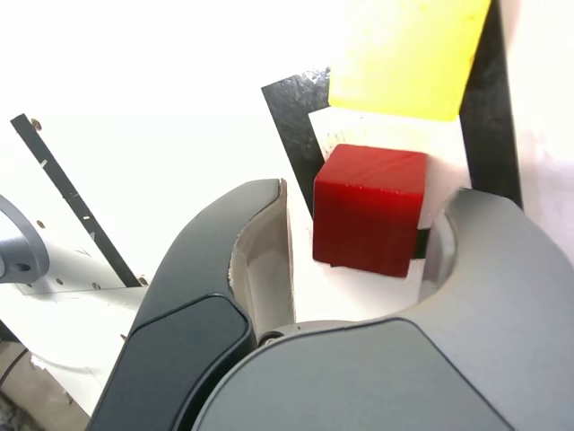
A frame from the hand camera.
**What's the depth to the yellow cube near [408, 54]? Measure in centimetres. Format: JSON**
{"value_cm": 10.4}

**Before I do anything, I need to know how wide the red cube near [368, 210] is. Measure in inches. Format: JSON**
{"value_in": 1.5}

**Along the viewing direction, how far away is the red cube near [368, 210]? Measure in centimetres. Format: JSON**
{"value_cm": 13.0}

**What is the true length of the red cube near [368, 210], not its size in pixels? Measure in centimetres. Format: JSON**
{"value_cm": 5.5}

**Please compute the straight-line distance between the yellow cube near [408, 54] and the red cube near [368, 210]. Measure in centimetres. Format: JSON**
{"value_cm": 5.3}

